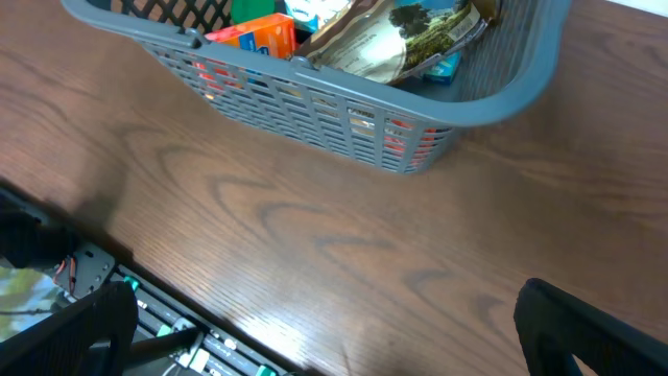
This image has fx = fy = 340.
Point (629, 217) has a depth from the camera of 45.8 cm.
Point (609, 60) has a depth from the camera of 52.8 cm.
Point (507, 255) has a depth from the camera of 46.1 cm.
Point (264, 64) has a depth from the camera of 26.2 cm.
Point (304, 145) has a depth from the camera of 54.5 cm.
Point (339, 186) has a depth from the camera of 51.8 cm.
